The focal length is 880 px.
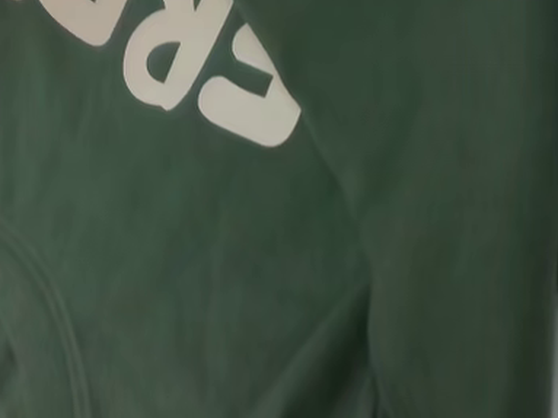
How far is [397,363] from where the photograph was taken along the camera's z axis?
218 mm

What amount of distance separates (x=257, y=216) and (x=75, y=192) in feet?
0.236

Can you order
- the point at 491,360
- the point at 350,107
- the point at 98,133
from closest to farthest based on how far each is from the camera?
the point at 491,360
the point at 350,107
the point at 98,133

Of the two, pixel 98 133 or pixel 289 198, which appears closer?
pixel 289 198

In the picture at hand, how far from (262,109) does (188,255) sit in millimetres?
49

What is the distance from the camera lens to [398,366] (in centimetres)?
21.8

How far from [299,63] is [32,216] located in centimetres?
11.1

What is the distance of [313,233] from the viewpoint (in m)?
0.239

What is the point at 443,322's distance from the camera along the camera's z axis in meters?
0.213

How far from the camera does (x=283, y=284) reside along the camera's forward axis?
0.798 feet

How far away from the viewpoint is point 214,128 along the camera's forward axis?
26.1cm

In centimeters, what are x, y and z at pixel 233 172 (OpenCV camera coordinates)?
(-1.3, -1.1, 25.5)

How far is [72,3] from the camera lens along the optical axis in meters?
0.298

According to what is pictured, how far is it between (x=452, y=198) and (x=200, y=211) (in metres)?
0.079

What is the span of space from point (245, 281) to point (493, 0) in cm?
10.1

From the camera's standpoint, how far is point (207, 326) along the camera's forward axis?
0.839 feet

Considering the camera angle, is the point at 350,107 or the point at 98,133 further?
the point at 98,133

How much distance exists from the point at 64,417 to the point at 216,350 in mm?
63

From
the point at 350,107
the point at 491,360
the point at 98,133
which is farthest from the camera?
the point at 98,133

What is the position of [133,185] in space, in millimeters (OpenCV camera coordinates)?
(-46, -7, 275)

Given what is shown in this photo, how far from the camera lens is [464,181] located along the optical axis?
0.214 meters

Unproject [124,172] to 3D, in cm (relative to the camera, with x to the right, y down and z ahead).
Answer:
(-4.9, -1.2, 27.8)

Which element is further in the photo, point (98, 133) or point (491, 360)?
point (98, 133)
